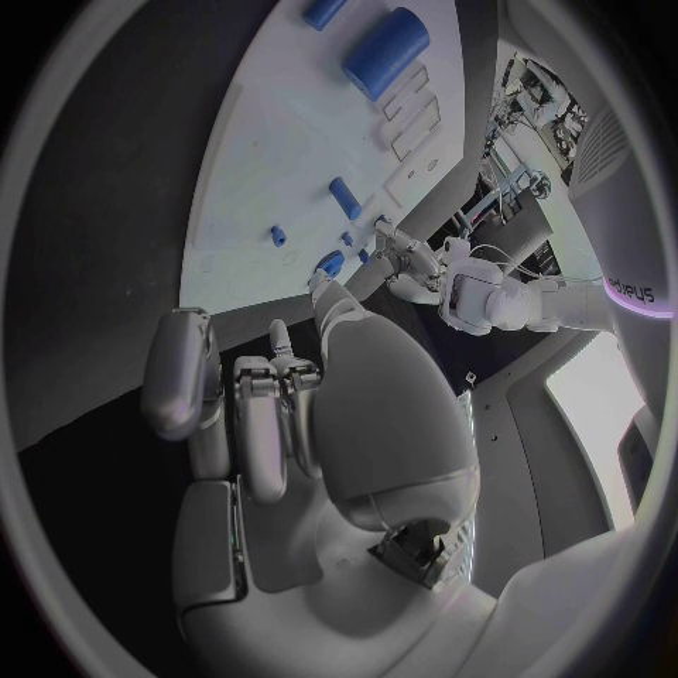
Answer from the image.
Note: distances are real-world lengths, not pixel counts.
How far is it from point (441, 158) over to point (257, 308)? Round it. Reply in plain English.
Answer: Looks like 38 cm.
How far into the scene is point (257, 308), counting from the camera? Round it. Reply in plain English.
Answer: Depth: 31 cm.
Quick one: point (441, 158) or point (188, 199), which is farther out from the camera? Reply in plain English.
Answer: It's point (441, 158).
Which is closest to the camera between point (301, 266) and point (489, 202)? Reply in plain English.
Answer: Point (301, 266) is nearer.
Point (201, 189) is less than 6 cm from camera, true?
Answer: No
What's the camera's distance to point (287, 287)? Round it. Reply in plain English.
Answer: 31 cm or so.
